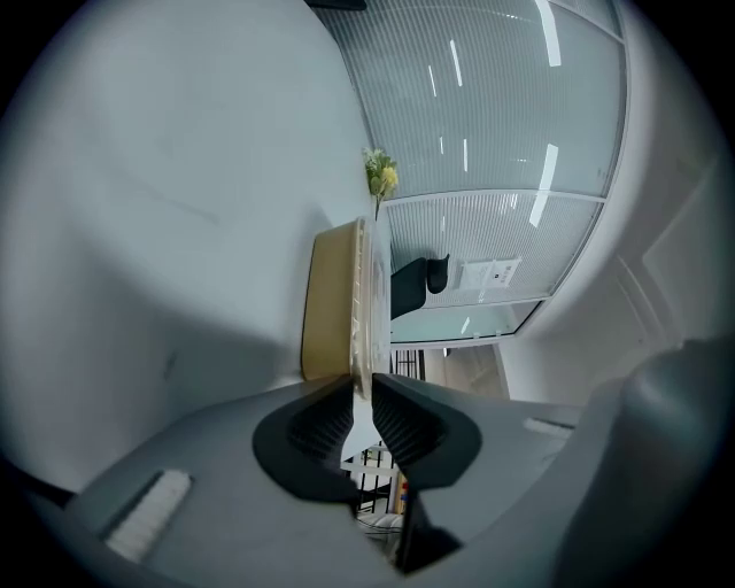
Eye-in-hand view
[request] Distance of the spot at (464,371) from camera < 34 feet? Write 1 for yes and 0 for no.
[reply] 1
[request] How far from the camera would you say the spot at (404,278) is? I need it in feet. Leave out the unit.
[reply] 3.4
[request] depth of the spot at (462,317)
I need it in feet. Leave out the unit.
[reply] 6.1
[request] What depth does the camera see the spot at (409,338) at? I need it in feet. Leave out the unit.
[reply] 8.0
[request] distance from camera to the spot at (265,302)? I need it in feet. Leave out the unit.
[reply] 0.3
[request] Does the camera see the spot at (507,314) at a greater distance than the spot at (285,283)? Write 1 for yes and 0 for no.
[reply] 1
